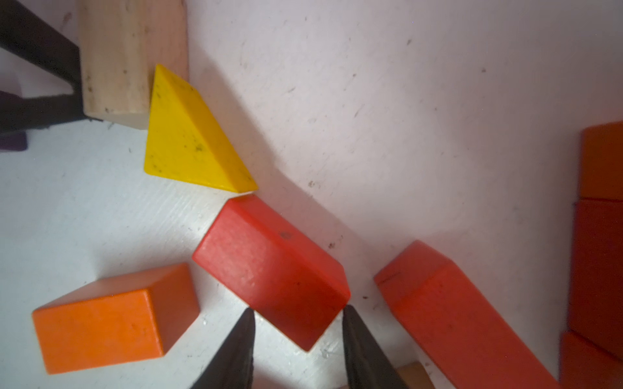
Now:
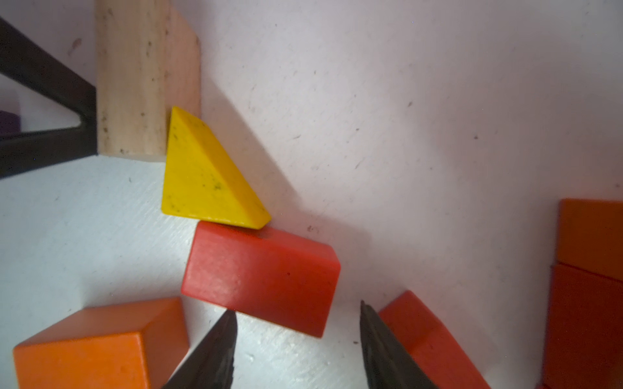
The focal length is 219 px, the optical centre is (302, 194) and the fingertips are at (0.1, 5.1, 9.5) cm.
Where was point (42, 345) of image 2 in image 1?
[58, 307]
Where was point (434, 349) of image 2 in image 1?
[444, 287]
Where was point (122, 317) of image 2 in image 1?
[131, 281]
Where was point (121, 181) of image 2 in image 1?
[121, 152]
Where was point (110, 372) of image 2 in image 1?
[122, 330]
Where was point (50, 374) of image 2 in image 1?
[68, 334]
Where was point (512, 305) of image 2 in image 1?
[531, 248]
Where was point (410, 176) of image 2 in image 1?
[414, 120]
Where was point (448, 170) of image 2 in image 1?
[454, 109]
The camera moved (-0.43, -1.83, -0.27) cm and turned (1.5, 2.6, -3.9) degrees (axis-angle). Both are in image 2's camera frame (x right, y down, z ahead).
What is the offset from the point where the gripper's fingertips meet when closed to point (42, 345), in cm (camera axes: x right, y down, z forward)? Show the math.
In image 1: (58, 307)
Lens distortion: small
Without the rotation = (58, 307) rotated by (-1.5, -2.6, 3.9) degrees = (23, 302)
Disparity in y = 302 - 345 = -43 px
Pixels from centre = 302 - 194 = 108 px
Depth = (focal length * move down - pixels from centre * move ahead) / disparity = (219 * (-1.83) - 108 * (-0.27)) / (-43) = (-400.77 - (-29.16)) / (-43) = -371.61 / (-43) = 8.6 cm
Right of the camera ≈ -10.2 cm
Down from the camera ≈ 5.6 cm
Offset = (right, down, depth) - fingertips = (-10.2, 5.6, 8.6) - (0.1, 5.1, 9.5) = (-10.3, 0.5, -0.9) cm
Between the fingers? no
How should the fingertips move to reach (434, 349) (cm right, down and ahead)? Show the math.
In image 1: (444, 287)
Lens distortion: small, but non-square pixels can throw off triangulation
Depth ≈ 8.6 cm
Right of the camera ≈ 5.2 cm
Down from the camera ≈ 5.7 cm
Offset = (right, down, depth) - fingertips = (5.2, 5.7, 8.6) - (0.1, 5.1, 9.5) = (5.1, 0.6, -0.9) cm
Between the fingers? no
